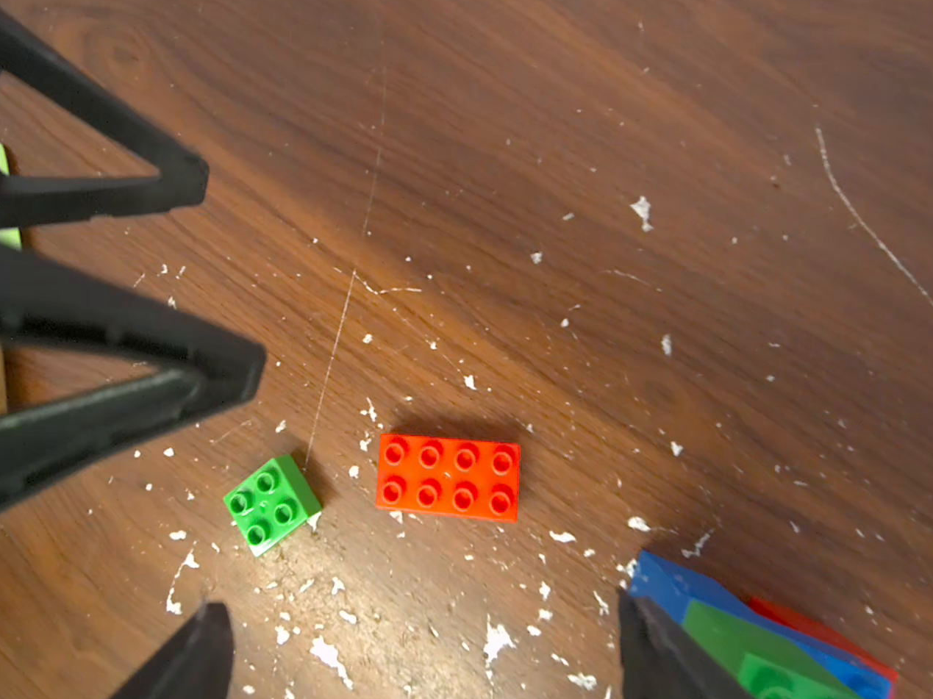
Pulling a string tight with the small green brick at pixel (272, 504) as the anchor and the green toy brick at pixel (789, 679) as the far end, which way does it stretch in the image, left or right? right
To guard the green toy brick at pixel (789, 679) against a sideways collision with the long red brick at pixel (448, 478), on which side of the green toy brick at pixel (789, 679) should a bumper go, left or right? left
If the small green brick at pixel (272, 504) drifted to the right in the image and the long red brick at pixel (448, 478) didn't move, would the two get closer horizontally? yes
